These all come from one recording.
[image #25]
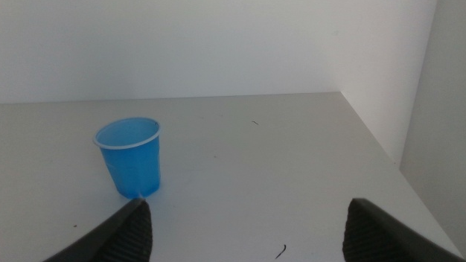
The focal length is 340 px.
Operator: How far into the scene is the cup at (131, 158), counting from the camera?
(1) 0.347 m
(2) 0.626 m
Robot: 1
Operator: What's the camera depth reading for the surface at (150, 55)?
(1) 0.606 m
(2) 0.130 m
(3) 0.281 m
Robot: 1
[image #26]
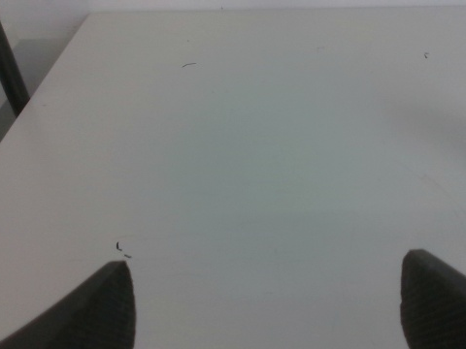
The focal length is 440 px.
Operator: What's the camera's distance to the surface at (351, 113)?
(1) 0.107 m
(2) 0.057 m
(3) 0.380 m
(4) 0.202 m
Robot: 3
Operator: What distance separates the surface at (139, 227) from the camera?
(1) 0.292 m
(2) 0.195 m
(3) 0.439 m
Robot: 1
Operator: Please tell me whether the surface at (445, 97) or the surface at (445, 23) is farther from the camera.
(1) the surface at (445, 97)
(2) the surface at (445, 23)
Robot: 2
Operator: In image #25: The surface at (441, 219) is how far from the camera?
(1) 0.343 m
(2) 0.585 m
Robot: 2
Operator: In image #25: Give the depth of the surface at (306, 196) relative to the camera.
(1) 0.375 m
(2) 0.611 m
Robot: 1
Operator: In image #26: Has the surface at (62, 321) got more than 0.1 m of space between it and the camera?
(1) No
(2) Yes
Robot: 1
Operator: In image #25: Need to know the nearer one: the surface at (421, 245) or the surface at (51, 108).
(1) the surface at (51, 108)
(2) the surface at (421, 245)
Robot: 2
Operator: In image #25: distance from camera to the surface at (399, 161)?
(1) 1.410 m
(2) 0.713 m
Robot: 2
